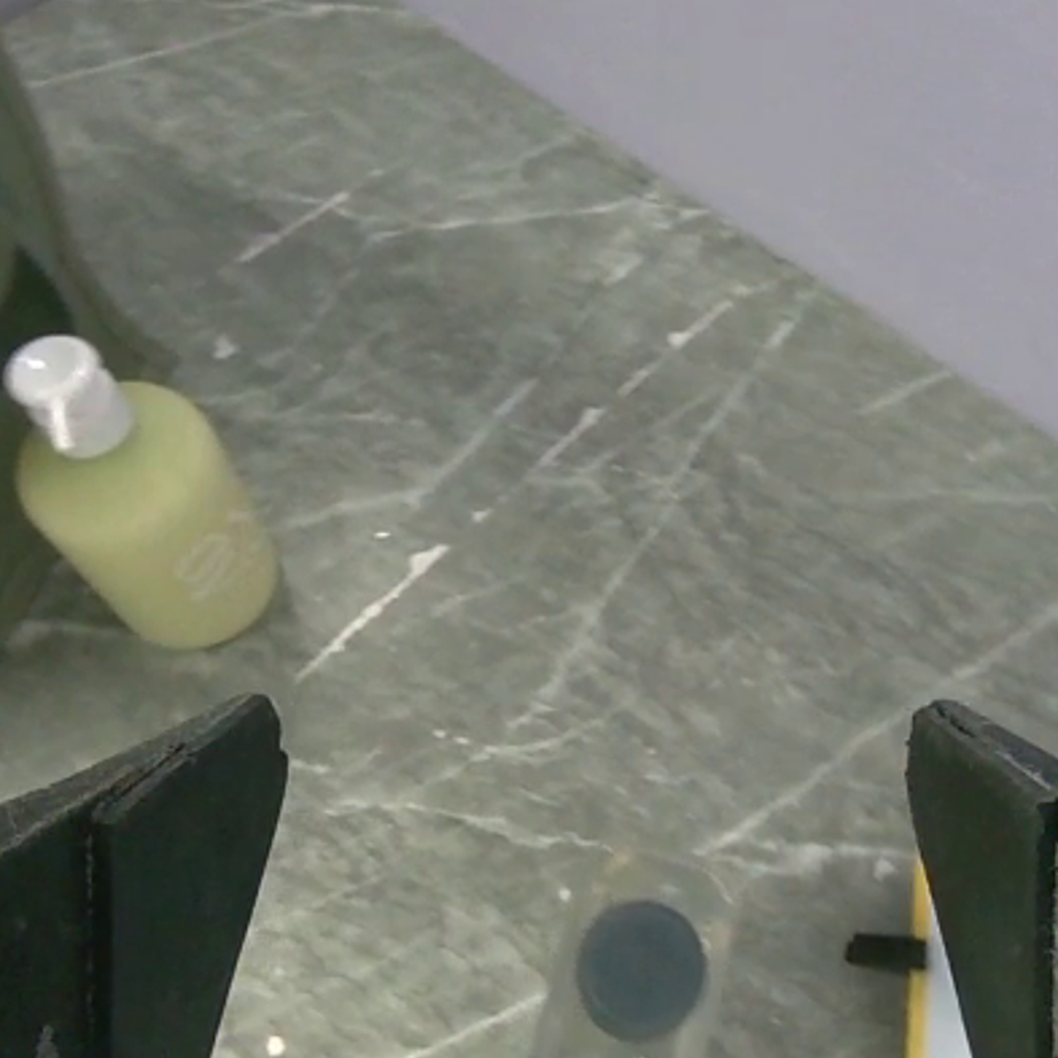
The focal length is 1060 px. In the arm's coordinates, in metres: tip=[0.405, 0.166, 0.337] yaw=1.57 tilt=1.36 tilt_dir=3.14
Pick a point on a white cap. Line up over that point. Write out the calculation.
White cap: at (60, 380)
Where the gripper would land: (602, 911)
Gap right in the image ≈ -0.193 m
Gap up in the image ≈ 0.179 m
Image right, in the arm's axes = (cos(yaw), sin(yaw)) = (cos(1.57), sin(1.57)) = (0.001, 1.000)
Image up, in the arm's axes = (-sin(yaw), cos(yaw)) = (-1.000, 0.001)
Move = gap right × image right + gap up × image up = -0.193 × (0.001, 1.000) + 0.179 × (-1.000, 0.001) = (-0.179, -0.193) m
New position = tip + move = (0.405, 0.166) + (-0.179, -0.193) = (0.226, -0.027) m
Length of the move = √((-0.179)² + (-0.193)²) = 0.263 m
Lined up before the move (within 0.02 m)? 0.263 ≥ 0.02, so no
